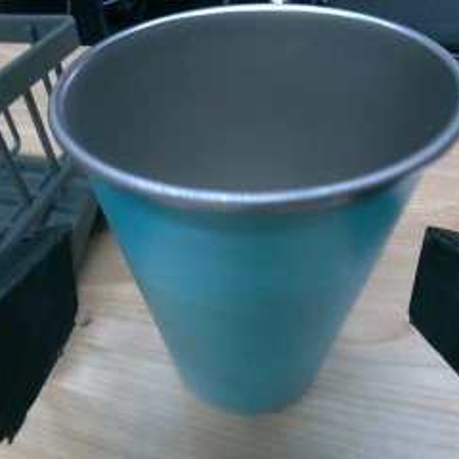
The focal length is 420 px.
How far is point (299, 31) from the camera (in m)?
0.12
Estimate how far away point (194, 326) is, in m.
0.10
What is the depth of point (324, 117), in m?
0.12
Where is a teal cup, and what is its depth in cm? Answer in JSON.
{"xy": [255, 119], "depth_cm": 13.4}
